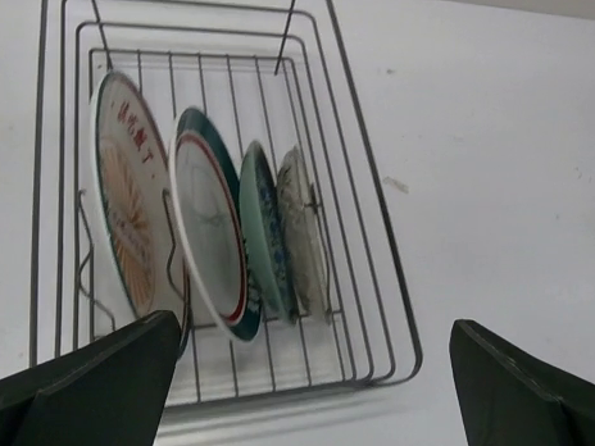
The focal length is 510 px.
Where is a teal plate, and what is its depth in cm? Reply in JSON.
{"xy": [262, 226], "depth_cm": 33.2}
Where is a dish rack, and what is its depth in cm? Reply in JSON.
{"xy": [236, 42], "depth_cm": 56.6}
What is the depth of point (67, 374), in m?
0.094
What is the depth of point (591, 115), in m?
0.671
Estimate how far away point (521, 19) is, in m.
0.716
